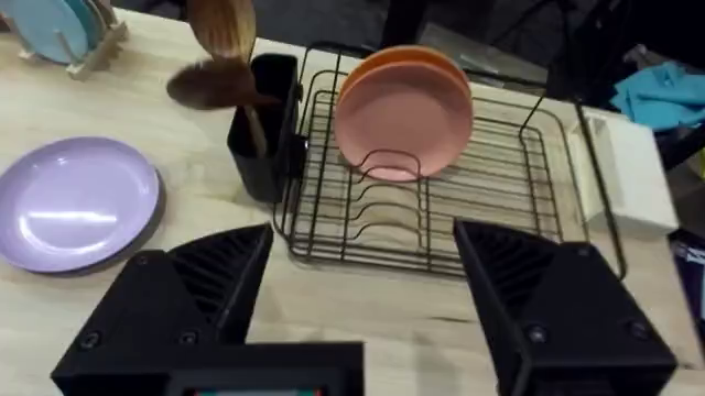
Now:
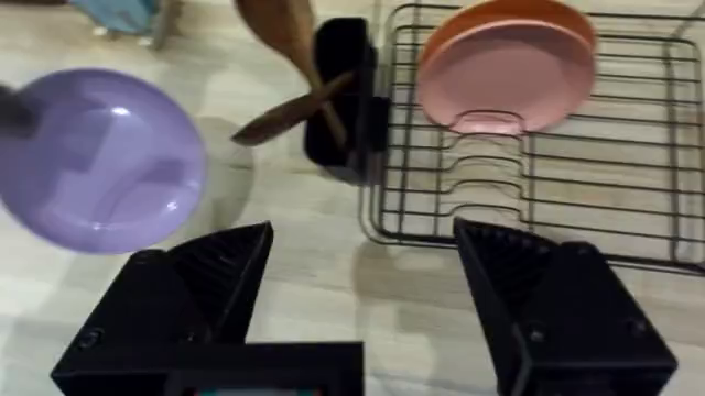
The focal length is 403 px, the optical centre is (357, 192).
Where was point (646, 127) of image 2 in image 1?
[511, 183]
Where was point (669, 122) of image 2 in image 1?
[527, 181]
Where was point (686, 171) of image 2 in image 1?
[545, 216]
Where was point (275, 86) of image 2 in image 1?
[198, 124]
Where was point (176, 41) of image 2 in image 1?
[104, 75]
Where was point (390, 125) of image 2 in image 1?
[307, 161]
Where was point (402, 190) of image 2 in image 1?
[314, 216]
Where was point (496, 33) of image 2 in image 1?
[396, 78]
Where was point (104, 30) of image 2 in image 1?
[30, 53]
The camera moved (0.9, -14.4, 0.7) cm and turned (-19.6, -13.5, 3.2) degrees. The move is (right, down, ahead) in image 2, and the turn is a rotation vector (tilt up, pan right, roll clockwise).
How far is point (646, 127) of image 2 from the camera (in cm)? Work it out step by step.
Same point in image 1: (511, 183)
Lens distortion: small
Without the rotation = (511, 183) rotated by (19.6, 13.5, -3.2) degrees = (647, 12)
Disparity in y = 12 − 127 = -115 px
Pixels from centre = 12 − 192 = -180 px
Depth = (focal length × move down − pixels from centre × move ahead) ÷ disparity = (403 × (-14.4) − (-180) × 0.7) ÷ (-115) = (-5803.2 − (-126)) ÷ (-115) = -5677.2 ÷ (-115) = 49.4 cm
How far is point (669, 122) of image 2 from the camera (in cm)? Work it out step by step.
Same point in image 1: (527, 181)
Lens distortion: small
Without the rotation = (527, 181) rotated by (19.6, 13.5, -3.2) degrees = (670, 7)
Disparity in y = 7 − 122 = -115 px
Pixels from centre = 7 − 192 = -185 px
Depth = (focal length × move down − pixels from centre × move ahead) ÷ disparity = (403 × (-14.4) − (-185) × 0.7) ÷ (-115) = (-5803.2 − (-129.5)) ÷ (-115) = -5673.7 ÷ (-115) = 49.3 cm
